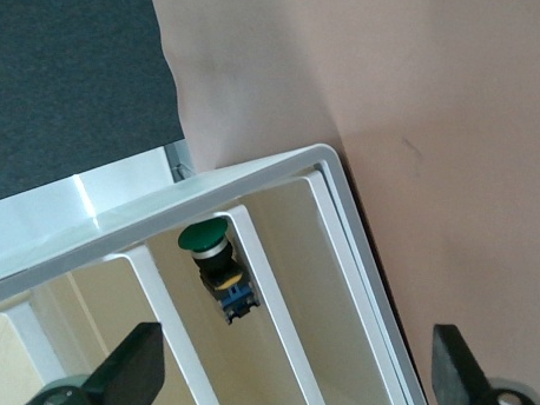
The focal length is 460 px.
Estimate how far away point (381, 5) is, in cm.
25.6
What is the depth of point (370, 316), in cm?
36.2
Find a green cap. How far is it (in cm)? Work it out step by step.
Pixel: (203, 236)
Opposite edges: (178, 243), (226, 229)
Apparent size = sqrt((226 - 178)^2 + (243 - 229)^2) = 50 px
True size: about 3.7 cm
Depth = focal length * true size / apparent size = 460 * 3.7 / 50 = 34.0 cm
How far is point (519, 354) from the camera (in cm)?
26.3
